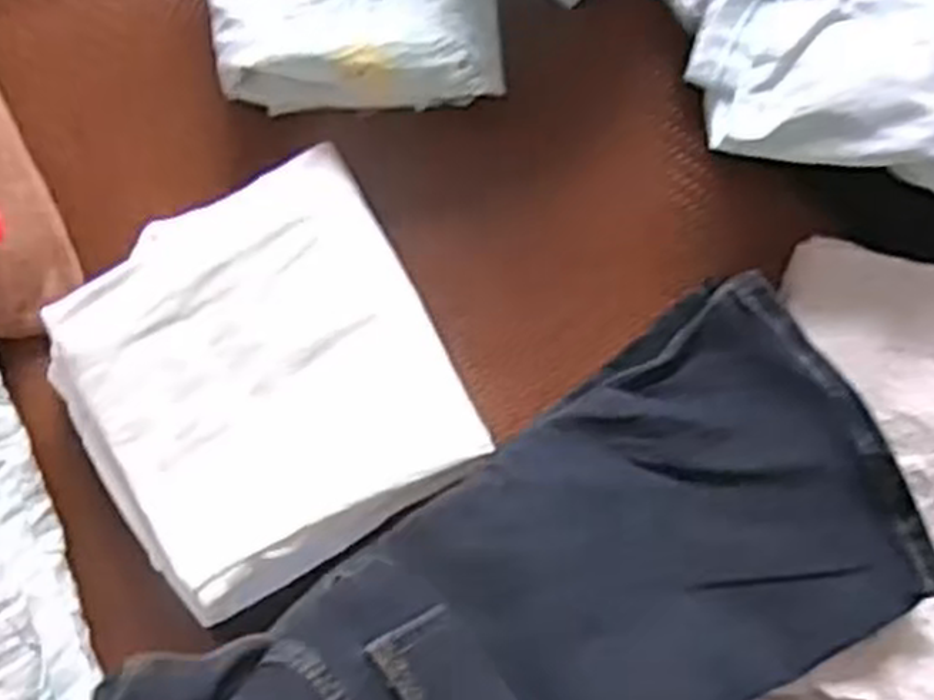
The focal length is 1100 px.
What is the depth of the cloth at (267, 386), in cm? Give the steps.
Endpoints: (160, 221), (349, 548)
True size ≈ 23.7 cm
Apparent size = sqrt((349 - 160)^2 + (548 - 221)^2) = 378 px
Distance from the camera = focal length * true size / apparent size = 1100 * 23.7 / 378 = 69.0 cm
